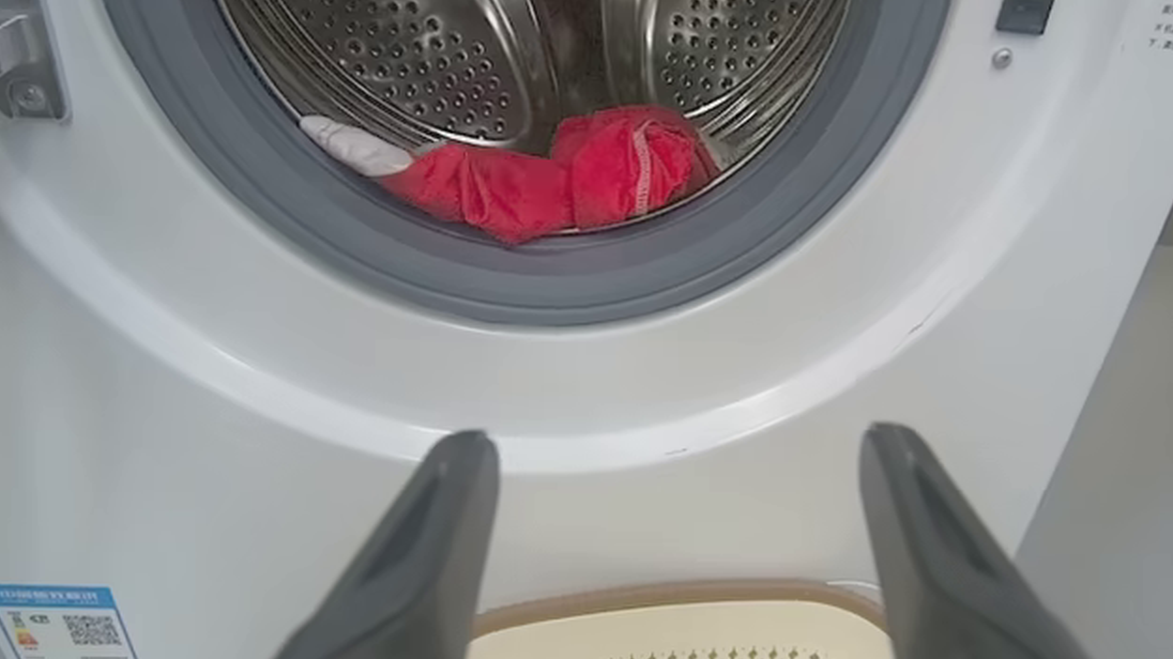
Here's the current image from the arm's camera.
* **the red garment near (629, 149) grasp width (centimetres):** 7.1
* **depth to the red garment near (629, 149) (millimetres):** 479
